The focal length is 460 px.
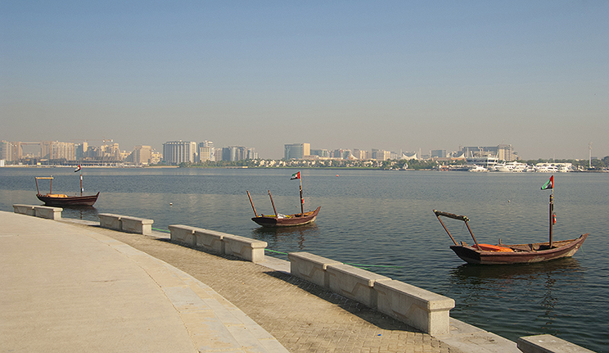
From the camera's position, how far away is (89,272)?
1257 centimetres

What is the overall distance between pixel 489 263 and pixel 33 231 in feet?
73.6

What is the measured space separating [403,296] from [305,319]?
217 centimetres

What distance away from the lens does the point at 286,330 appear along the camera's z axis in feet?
30.8

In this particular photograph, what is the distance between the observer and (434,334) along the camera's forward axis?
9.32 m

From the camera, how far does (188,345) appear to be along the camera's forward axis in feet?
24.1

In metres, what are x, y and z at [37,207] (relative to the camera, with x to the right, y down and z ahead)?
(-19.12, 2.23, 33.19)

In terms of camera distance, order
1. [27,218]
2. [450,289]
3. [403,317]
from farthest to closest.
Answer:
[27,218] > [450,289] > [403,317]

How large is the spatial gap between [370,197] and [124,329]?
2663 inches

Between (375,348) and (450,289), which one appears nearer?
(375,348)

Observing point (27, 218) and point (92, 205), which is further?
point (92, 205)

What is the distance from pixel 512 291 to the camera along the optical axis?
1992cm

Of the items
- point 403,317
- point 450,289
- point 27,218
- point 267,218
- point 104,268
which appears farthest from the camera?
point 267,218

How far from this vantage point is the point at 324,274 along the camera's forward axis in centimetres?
1276

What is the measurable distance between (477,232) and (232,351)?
113 ft

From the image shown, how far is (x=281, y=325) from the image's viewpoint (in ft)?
31.7

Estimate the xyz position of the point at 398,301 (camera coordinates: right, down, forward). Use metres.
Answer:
(2.03, 2.72, 10.05)

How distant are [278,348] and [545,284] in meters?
17.8

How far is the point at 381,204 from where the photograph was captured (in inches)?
2443

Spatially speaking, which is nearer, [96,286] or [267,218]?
[96,286]

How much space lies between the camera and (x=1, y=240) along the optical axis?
18.3 m

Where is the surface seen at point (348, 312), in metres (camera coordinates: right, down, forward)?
(1.02, 3.15, 10.76)

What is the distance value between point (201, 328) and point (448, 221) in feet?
127
